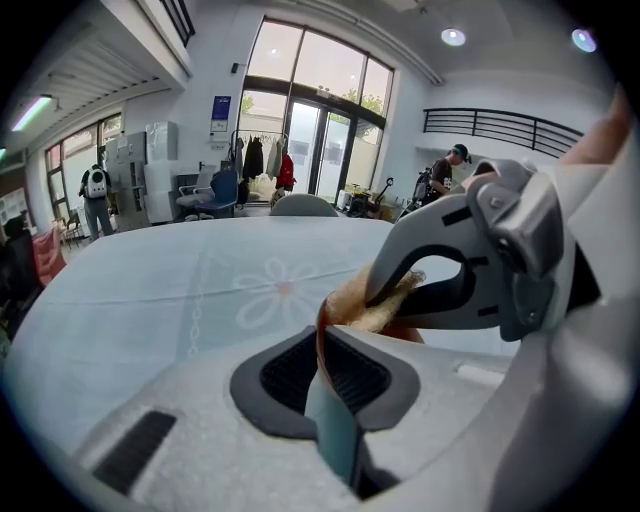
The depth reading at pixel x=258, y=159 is 2.39 m.
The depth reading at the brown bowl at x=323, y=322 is 0.12 m.
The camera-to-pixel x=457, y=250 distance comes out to 0.07 m.
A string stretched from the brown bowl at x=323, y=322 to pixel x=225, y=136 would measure 3.29 m.
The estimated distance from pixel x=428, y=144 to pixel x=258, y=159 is 4.35 m.
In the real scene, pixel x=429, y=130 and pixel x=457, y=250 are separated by 5.34 m, point to point.
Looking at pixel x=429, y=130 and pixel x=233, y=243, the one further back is pixel x=429, y=130.
